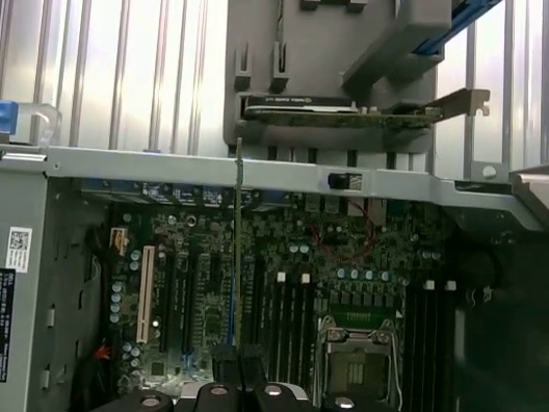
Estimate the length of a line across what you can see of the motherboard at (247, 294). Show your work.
Physical size ~ 27.5 cm
Edges: (108, 289), (404, 300)
Apparent size = sqrt((404 - 108)**2 + (300 - 289)**2) = 296 px
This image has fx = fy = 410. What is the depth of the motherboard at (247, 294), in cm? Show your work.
Depth = focal length * physical size / apparent size = 410 * 27.5 / 296 = 38.1 cm
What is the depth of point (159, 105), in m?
0.408
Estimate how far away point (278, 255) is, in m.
0.382
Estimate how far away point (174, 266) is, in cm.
37.5
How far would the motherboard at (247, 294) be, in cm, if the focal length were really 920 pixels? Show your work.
Depth = focal length * physical size / apparent size = 920 * 27.5 / 296 = 85.5 cm
